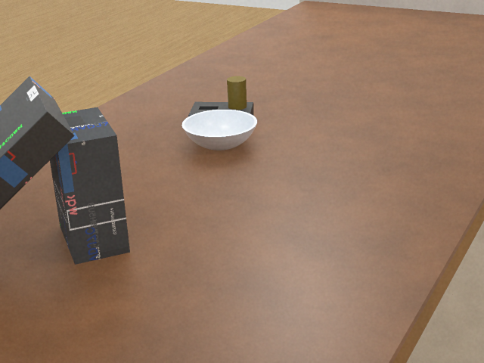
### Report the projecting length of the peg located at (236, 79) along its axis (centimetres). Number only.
3.8

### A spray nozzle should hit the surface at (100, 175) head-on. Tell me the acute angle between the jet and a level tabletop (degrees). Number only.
0

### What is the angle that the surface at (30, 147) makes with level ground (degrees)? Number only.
90

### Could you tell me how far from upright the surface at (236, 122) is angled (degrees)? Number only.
35

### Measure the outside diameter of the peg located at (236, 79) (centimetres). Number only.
2.5

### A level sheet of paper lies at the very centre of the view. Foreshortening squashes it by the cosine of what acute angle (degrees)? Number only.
65

